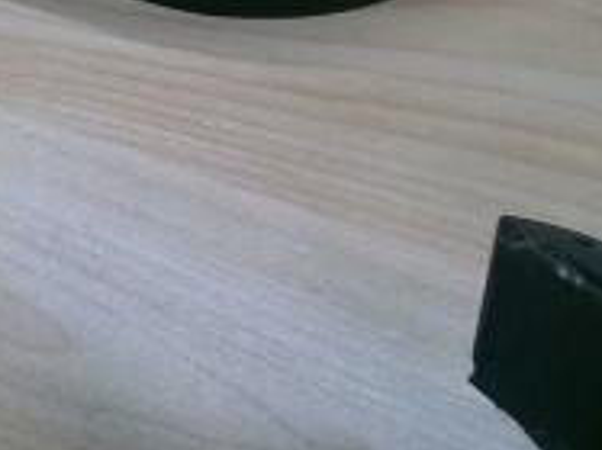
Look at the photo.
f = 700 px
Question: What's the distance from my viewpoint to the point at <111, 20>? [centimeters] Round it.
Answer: The point at <111, 20> lies at roughly 17 cm from the camera.

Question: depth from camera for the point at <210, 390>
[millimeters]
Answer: The point at <210, 390> lies at roughly 125 mm from the camera.

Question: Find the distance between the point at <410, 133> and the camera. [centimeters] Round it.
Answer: Along the camera's viewing axis, the point at <410, 133> is 17 cm out.

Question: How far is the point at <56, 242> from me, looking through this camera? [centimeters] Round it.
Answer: Measured from the camera, the point at <56, 242> is 14 cm away.

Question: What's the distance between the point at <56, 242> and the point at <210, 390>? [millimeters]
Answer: The straight-line distance between the point at <56, 242> and the point at <210, 390> is 43 mm.

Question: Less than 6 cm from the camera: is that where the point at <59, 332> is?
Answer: no

